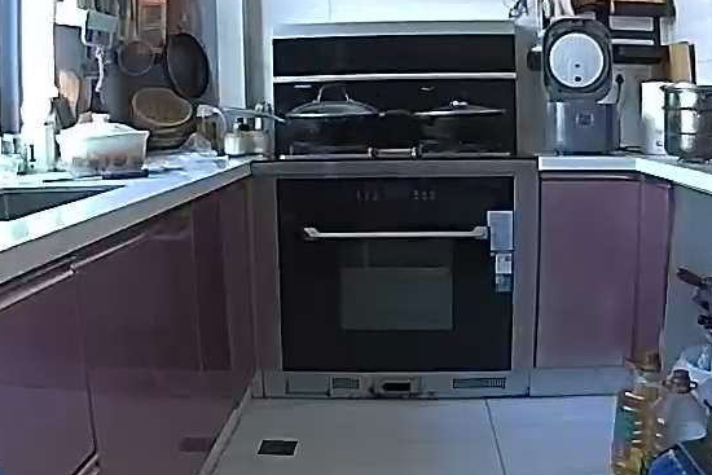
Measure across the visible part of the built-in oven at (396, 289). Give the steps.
Physical size ≈ 75.2 cm
Edge pixels: (396, 161), (396, 395)
Apparent size = 395 − 161 = 234 px
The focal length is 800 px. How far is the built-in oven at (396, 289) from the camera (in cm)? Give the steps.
Depth = focal length × physical size / apparent size = 800 × 75.2 / 234 = 257.1 cm
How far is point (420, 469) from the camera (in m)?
2.04
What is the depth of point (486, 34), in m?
2.74
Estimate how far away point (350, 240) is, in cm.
247.8
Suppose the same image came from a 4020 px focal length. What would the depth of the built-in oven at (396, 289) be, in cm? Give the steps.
Depth = focal length × physical size / apparent size = 4020 × 75.2 / 234 = 1291.9 cm
